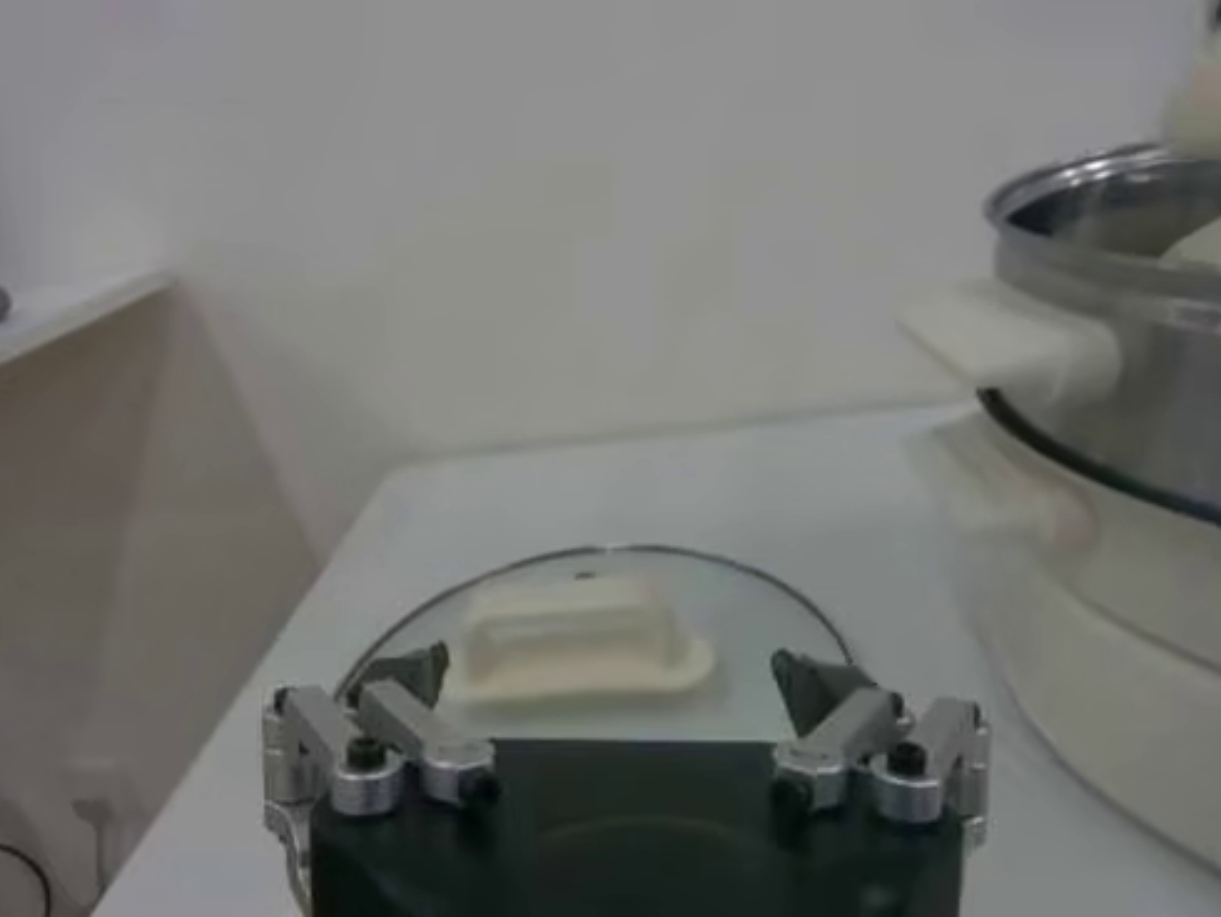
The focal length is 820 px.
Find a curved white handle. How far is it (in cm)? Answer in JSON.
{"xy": [1002, 340], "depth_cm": 26.5}
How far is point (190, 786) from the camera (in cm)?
42.4
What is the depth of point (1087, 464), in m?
0.27
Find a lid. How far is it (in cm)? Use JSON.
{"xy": [746, 616], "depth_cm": 46.8}
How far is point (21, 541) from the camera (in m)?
0.87
